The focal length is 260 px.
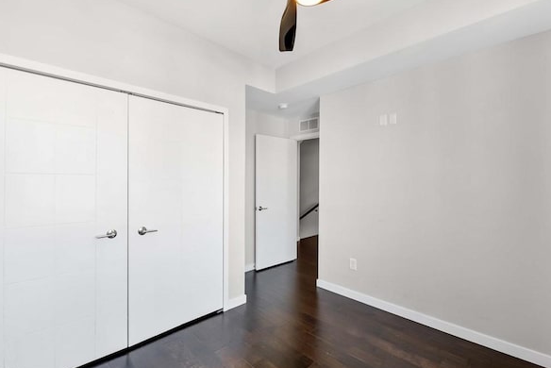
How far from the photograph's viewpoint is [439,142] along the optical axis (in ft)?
7.86

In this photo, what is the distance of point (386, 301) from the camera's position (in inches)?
108

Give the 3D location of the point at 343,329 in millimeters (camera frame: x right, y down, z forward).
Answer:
(613, 1315, 2377)

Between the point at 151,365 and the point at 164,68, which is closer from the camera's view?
the point at 151,365

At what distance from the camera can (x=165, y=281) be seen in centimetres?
223

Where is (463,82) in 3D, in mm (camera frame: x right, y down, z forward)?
(1592, -861, 2249)

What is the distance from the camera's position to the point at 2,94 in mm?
1482

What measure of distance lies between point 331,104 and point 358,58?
0.80 metres

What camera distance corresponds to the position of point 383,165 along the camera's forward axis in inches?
109

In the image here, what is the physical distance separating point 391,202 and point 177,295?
2257 mm

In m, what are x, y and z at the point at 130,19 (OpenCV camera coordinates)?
(-1.15, -1.30, 2.00)

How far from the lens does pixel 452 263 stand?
7.67 ft

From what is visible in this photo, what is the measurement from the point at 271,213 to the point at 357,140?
1.73m

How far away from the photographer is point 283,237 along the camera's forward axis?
4.20 m

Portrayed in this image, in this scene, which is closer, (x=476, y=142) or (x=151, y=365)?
(x=151, y=365)

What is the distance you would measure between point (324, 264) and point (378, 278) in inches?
27.2

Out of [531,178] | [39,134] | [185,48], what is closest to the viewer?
[39,134]

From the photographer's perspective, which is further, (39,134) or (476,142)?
(476,142)

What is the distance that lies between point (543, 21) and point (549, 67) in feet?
1.04

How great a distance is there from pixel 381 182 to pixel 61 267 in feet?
9.29

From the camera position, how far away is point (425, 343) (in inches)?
86.1

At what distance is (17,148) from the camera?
1.53 m

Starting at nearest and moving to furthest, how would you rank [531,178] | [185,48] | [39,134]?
[39,134]
[531,178]
[185,48]
